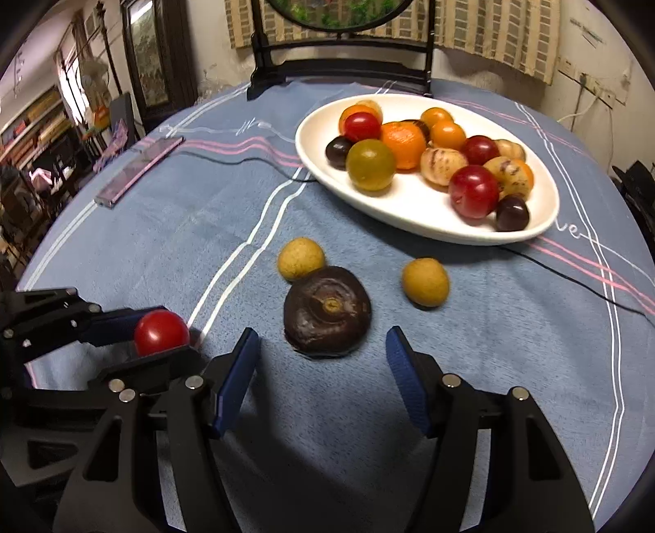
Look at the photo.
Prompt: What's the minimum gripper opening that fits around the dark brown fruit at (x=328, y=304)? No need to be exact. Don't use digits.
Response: four centimetres

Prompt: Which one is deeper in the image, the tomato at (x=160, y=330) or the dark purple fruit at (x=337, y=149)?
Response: the dark purple fruit

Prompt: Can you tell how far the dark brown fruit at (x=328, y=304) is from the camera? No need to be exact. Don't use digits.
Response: twelve centimetres

